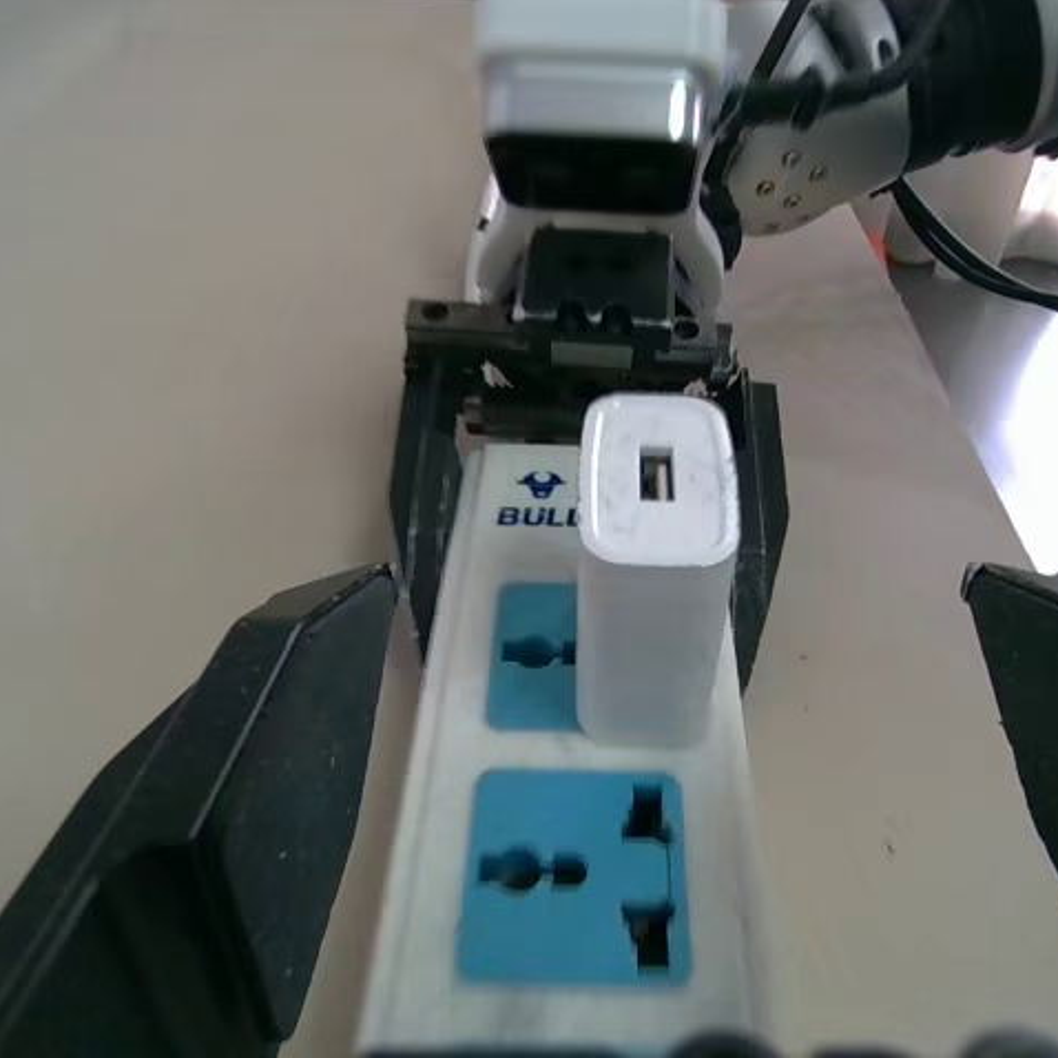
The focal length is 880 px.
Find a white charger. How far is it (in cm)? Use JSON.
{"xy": [656, 450], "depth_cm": 13.1}
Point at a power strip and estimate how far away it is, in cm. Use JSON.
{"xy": [574, 890], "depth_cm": 12.7}
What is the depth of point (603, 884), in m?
0.128
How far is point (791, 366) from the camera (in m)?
0.292
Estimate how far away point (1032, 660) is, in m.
0.091
